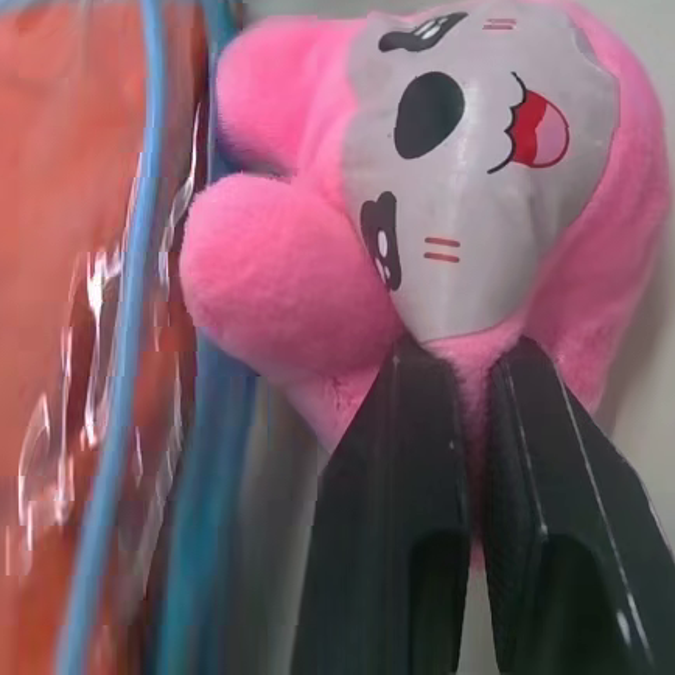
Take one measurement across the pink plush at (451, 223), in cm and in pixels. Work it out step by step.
True size ≈ 7.3 cm
Endpoints: (226, 178), (650, 264)
Apparent size = √((650 - 226)² + (264 - 178)²) = 433 px
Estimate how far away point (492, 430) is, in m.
0.07
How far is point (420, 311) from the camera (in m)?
0.09
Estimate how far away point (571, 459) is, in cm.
6.6
